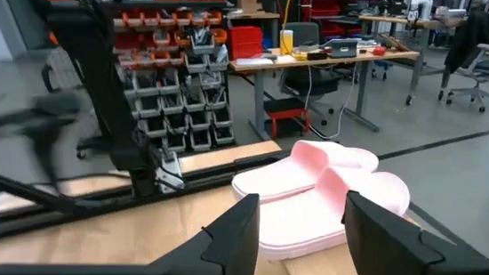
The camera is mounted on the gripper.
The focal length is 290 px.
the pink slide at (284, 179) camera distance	43.2 cm.
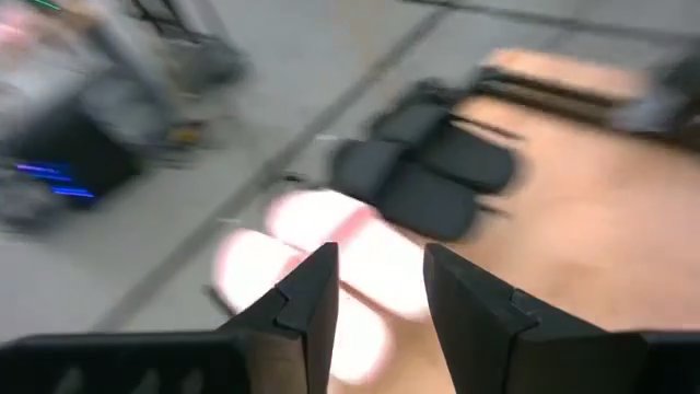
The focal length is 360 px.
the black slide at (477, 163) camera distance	45.9 cm.
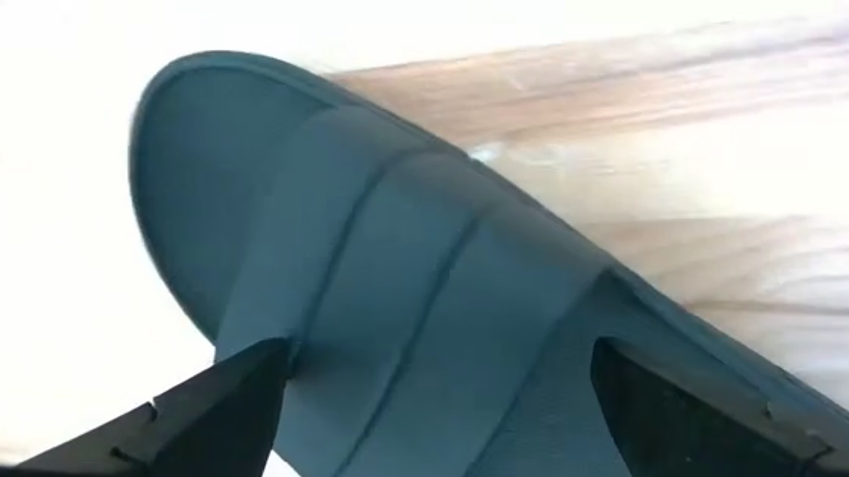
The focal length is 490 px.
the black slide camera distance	14.4 cm.
